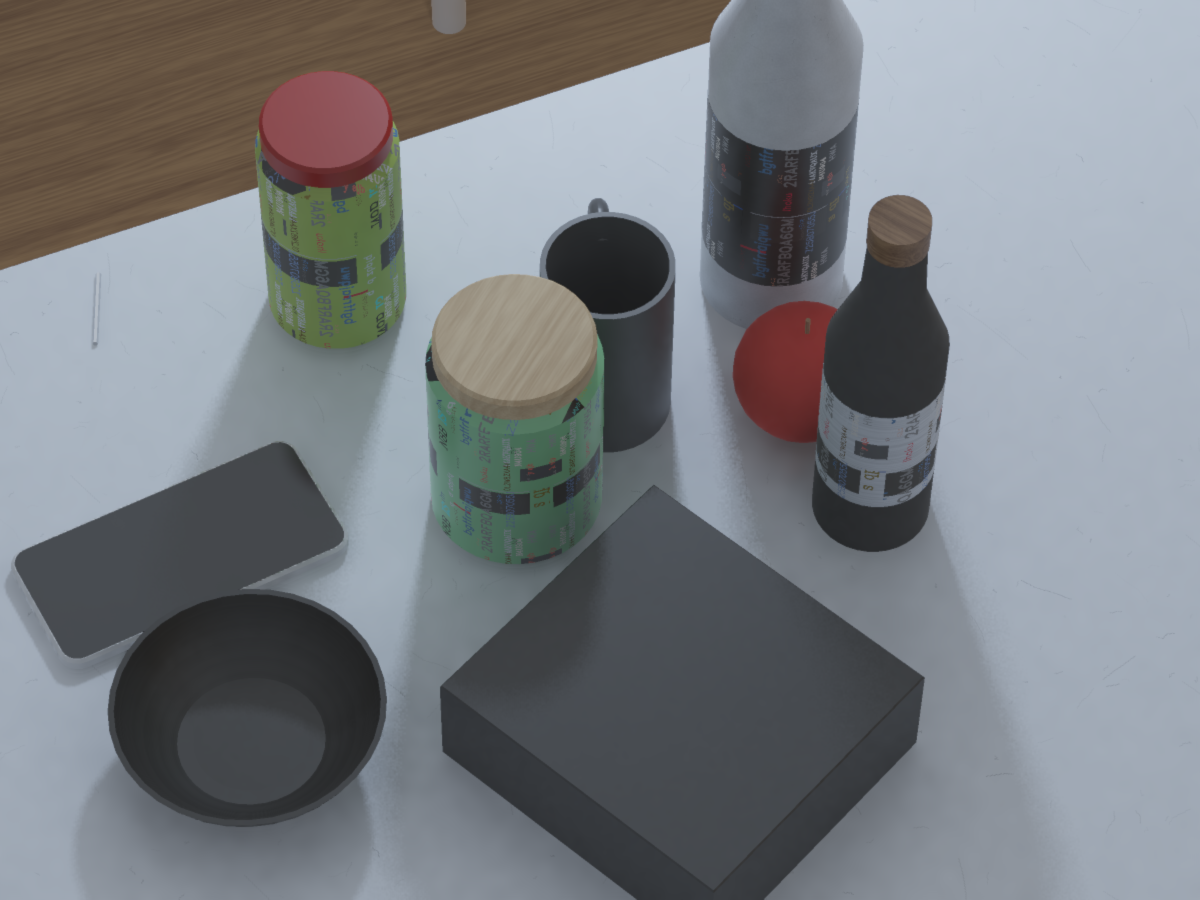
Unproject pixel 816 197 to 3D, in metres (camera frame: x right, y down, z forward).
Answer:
(0.109, -0.127, 2.136)

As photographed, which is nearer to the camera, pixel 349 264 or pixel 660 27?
pixel 349 264

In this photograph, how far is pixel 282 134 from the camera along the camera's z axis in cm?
210.5

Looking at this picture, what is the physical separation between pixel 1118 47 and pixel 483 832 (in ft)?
1.993

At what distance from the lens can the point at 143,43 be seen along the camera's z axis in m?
3.480

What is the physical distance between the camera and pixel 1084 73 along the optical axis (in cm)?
232.7

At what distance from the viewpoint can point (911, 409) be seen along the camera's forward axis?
2.046 meters

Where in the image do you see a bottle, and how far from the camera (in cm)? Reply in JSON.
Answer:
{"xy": [882, 389], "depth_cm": 202.9}

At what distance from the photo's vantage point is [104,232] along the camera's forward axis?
11.038 feet

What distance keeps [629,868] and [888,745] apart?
0.465 ft

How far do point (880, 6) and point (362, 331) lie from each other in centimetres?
36.9

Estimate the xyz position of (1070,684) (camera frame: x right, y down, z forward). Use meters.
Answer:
(0.233, 0.116, 2.096)

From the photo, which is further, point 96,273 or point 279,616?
point 96,273

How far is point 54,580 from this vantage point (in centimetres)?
211.7

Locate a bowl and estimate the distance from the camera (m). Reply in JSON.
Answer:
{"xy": [247, 707], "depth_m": 2.080}

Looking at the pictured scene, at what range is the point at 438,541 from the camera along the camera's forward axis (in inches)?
84.36

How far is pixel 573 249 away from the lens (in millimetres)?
2135

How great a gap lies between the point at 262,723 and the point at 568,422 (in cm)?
21.2

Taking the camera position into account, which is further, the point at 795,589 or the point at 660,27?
the point at 660,27
